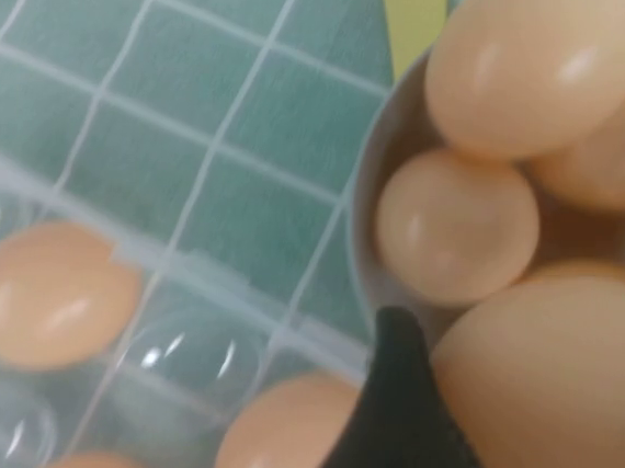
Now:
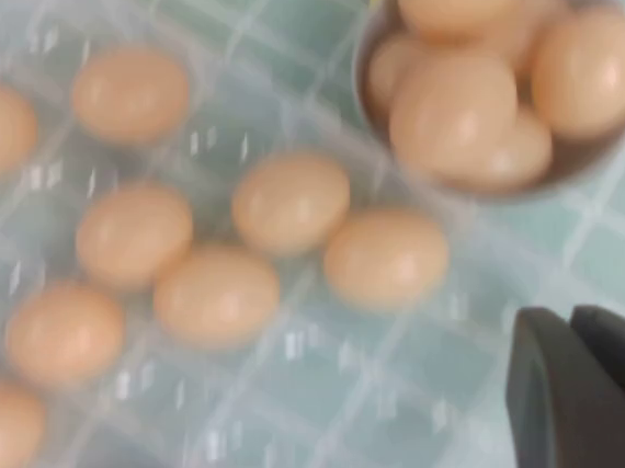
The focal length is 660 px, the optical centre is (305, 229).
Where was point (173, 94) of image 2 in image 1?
[111, 300]
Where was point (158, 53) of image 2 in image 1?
[87, 230]
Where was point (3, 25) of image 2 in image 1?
out of view
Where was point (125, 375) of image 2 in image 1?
out of view
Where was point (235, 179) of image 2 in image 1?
[223, 395]
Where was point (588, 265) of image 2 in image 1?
out of view
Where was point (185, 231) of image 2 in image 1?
out of view
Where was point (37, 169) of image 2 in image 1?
out of view
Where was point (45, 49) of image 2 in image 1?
out of view
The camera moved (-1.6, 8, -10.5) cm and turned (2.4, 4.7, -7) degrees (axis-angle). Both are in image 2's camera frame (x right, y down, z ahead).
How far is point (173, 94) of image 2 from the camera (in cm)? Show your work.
Same point in image 1: (111, 300)
Lens distortion: small
With the camera's turn undone = (111, 300) rotated by (-2.4, -4.7, 7) degrees = (40, 302)
Disparity in y = 302 - 94 = 208 px
Pixels from centre = 302 - 229 = 73 px
Depth = (focal length * move down - pixels from centre * move ahead) / disparity = (660 * 8 - 73 * (-10.5)) / 208 = (5280 - (-766.5)) / 208 = 6046.5 / 208 = 29.1 cm
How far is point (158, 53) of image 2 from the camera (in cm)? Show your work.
Same point in image 1: (87, 230)
Lens distortion: small
With the camera's turn undone = (87, 230) rotated by (-2.4, -4.7, 7) degrees = (25, 227)
Disparity in y = 227 - 53 = 174 px
Pixels from centre = 227 - 229 = -2 px
Depth = (focal length * move down - pixels from centre * move ahead) / disparity = (660 * 8 - (-2) * (-10.5)) / 174 = (5280 - 21) / 174 = 5259 / 174 = 30.2 cm
